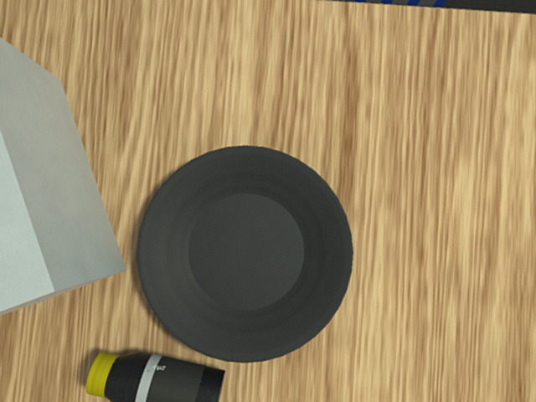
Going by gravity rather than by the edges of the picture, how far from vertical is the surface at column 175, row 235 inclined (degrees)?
63°

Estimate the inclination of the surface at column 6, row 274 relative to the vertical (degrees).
90°

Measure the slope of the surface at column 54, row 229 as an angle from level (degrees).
90°

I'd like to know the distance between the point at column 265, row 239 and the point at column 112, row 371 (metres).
0.146 meters

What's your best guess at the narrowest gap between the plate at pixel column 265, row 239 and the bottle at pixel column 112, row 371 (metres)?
0.007 meters

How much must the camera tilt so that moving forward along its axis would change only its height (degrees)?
4°

